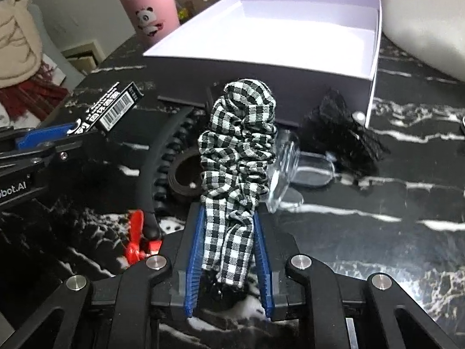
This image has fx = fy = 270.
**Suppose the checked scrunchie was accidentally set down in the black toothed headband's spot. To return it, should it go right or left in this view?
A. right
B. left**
A.

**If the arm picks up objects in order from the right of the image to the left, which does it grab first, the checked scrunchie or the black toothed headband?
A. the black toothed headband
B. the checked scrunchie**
B.

